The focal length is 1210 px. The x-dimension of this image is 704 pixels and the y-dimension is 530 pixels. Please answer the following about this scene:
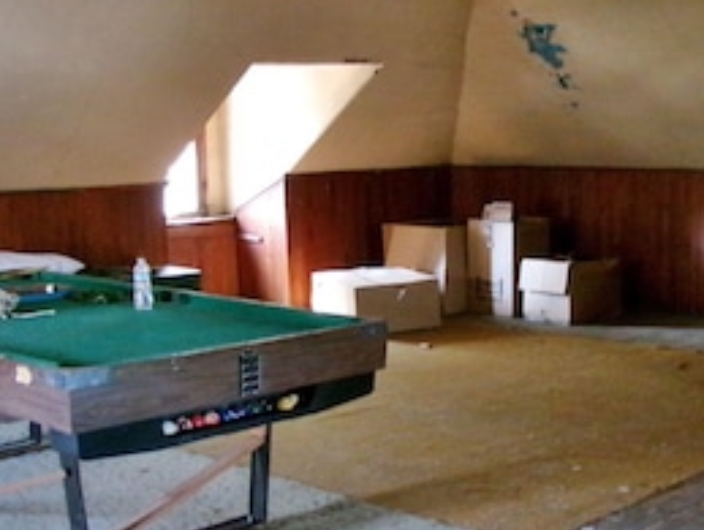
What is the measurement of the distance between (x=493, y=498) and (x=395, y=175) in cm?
446

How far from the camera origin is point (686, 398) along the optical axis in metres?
5.47

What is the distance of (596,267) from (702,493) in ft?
11.7

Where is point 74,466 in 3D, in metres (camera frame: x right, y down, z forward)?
(-0.75, 0.55, 3.38)

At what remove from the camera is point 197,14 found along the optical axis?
603 centimetres

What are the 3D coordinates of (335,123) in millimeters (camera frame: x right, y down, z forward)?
(-89, -862, 7495)

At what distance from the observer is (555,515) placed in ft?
13.0

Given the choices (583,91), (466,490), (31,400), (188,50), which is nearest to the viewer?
(31,400)

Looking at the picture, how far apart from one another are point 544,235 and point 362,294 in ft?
5.24

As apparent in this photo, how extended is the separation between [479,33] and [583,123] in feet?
3.08

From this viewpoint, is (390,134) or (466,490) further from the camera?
(390,134)

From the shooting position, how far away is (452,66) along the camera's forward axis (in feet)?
25.0

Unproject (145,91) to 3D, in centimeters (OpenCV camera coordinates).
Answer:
(-105, -89, 643)

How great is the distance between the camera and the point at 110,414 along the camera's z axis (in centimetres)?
307

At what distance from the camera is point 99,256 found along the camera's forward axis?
277 inches

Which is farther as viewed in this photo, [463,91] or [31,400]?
[463,91]

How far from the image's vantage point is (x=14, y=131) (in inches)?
247

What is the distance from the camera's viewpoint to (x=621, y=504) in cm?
403

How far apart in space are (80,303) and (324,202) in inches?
139

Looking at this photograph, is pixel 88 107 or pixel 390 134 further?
pixel 390 134

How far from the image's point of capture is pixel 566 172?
8305 millimetres

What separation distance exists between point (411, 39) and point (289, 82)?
0.99 metres

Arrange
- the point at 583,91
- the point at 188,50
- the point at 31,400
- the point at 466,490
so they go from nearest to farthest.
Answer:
the point at 31,400 < the point at 466,490 < the point at 188,50 < the point at 583,91
